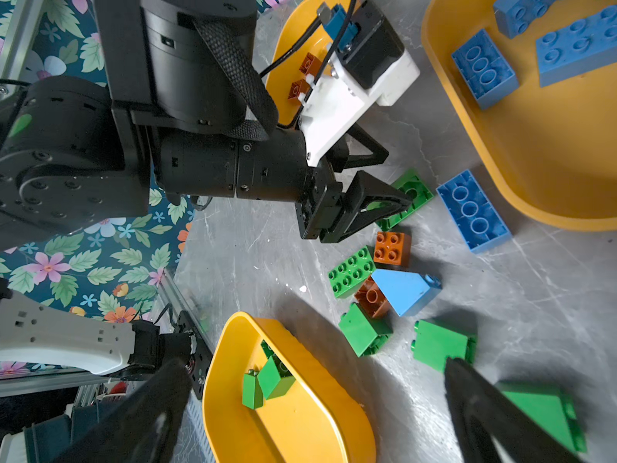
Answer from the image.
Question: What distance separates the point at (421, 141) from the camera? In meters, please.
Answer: 0.291 m.

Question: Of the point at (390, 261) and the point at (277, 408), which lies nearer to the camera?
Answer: The point at (390, 261).

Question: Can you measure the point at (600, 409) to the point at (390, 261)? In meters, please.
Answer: 0.167 m.

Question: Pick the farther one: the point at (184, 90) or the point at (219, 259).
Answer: The point at (219, 259).

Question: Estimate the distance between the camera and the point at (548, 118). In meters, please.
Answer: 0.209 m.

